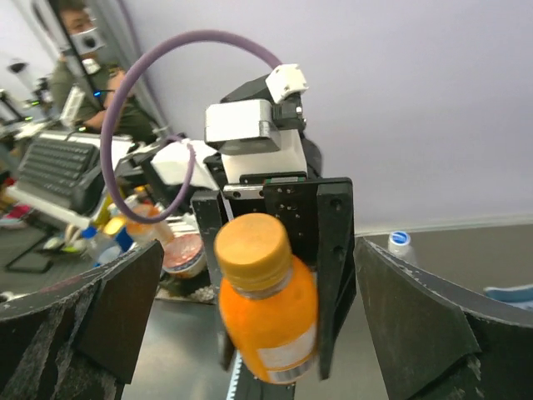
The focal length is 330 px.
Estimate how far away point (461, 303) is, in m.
0.079
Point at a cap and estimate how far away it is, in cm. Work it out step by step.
Location: (252, 246)
Edges: (242, 216), (266, 288)
Size in pixels = √((266 - 242)² + (288 - 216)²) = 76 px
Physical size ≈ 4.4 cm
Depth = focal length · physical size / size in pixels = 330 · 4.4 / 76 = 19.1 cm
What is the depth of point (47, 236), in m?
2.630
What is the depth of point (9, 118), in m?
2.537
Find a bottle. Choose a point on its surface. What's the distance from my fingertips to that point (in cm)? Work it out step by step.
Where the fingertips would meet: at (258, 247), depth ≈ 14.9 cm
Bottle: at (269, 296), depth ≈ 18.5 cm
Forward = object depth - fingertip depth = 18.5 - 14.9 = 3.6 cm
Right of the fingertips ≈ 0.5 cm
Down from the fingertips ≈ 3.3 cm
Straight-line distance = √(forward² + right² + down²) = √(3.6² + 0.5² + 3.3²) = 4.9 cm
